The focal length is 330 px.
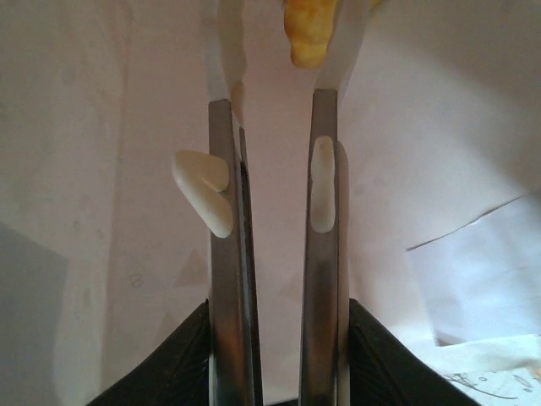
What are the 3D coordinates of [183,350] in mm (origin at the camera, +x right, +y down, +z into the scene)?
(-17, 28, 64)

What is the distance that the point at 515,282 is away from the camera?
15.9 centimetres

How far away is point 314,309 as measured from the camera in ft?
0.249

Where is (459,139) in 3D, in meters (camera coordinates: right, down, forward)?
(0.096, -0.034, 0.168)

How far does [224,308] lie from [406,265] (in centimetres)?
17.2

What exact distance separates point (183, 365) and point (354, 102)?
20.4 centimetres

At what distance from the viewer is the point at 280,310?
0.281 m

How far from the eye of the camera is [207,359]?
8.2 cm

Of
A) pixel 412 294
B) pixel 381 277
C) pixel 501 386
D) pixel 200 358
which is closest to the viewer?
pixel 200 358

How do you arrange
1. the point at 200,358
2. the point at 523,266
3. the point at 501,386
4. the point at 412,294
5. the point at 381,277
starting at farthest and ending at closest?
the point at 381,277 → the point at 412,294 → the point at 501,386 → the point at 523,266 → the point at 200,358

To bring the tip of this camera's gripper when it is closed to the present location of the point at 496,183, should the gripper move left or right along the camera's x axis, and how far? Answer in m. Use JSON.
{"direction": "right", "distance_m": 0.106}

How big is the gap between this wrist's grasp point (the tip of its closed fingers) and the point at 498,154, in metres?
0.132

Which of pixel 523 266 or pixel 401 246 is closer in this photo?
pixel 523 266

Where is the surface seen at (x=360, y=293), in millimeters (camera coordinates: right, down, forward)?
(71, 70, 264)

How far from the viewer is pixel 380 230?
0.229m

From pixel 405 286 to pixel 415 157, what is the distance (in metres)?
0.088

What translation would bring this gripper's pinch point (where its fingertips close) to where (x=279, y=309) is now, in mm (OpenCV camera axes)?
(4, 56, 186)

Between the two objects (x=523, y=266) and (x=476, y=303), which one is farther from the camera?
(x=476, y=303)

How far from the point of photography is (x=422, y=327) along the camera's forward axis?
0.216 m

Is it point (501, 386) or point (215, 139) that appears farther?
point (501, 386)

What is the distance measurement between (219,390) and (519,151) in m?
0.157

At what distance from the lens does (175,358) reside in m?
0.062

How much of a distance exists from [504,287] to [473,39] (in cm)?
12.1

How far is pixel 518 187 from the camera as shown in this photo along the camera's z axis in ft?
0.488

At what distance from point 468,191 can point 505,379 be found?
0.103m

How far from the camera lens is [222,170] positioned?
0.275ft

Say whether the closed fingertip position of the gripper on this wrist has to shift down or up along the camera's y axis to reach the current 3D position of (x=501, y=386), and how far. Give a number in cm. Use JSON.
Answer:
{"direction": "down", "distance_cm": 6.7}
